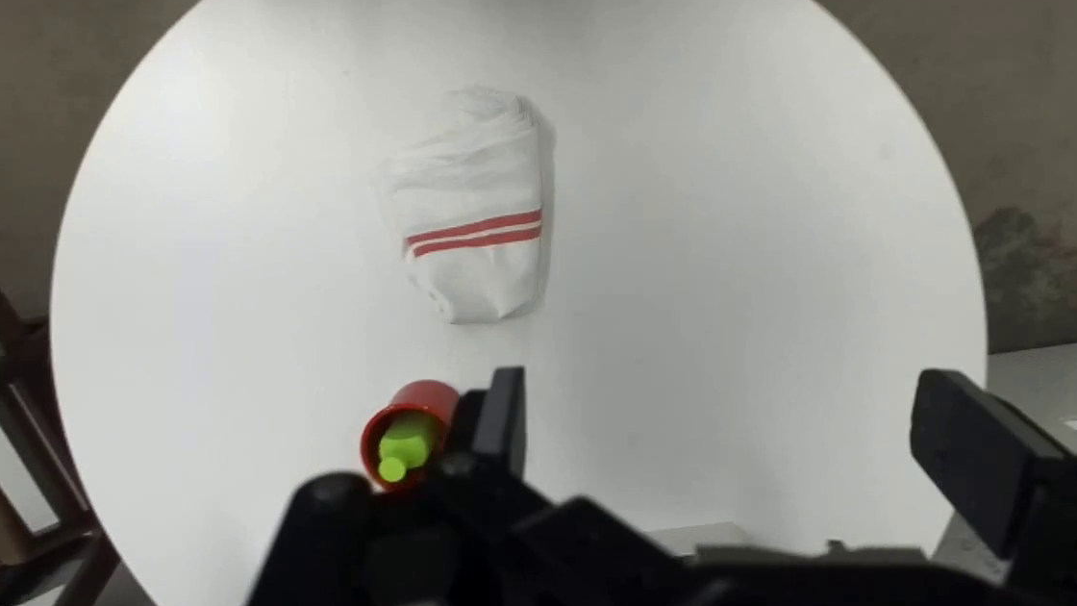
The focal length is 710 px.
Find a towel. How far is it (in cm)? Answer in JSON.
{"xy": [482, 183], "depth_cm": 61.7}
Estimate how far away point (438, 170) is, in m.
0.622
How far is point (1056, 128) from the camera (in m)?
1.258
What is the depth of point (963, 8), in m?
1.210
